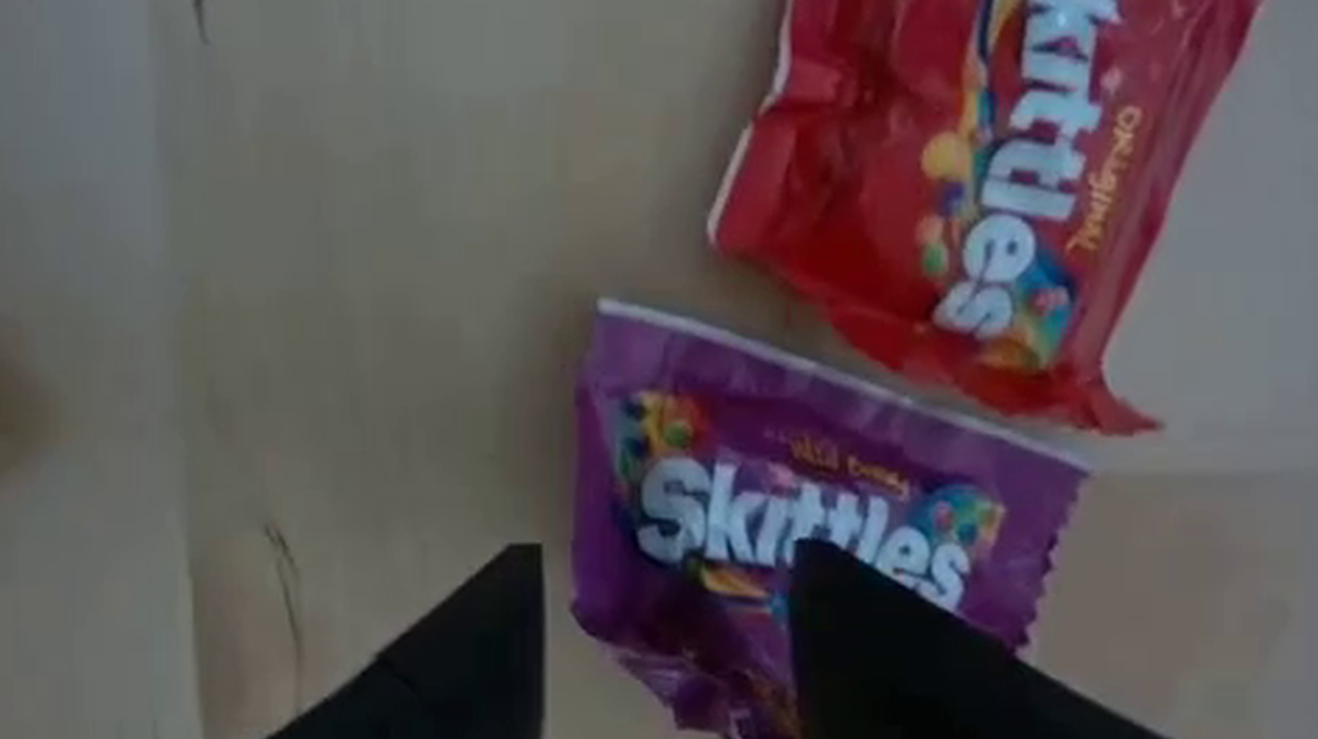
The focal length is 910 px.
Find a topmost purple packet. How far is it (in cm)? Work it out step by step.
Position in the image: (754, 454)
Edges: (721, 732), (847, 376)
Span in the image = √((847 − 721)² + (732 − 376)²) = 378 px
True span ≈ 5.0 cm
Depth = focal length × true span ÷ span in the image = 910 × 5.0 ÷ 378 = 12.0 cm
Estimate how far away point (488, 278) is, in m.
0.13
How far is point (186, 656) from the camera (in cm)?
13.4
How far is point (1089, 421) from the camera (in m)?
0.13
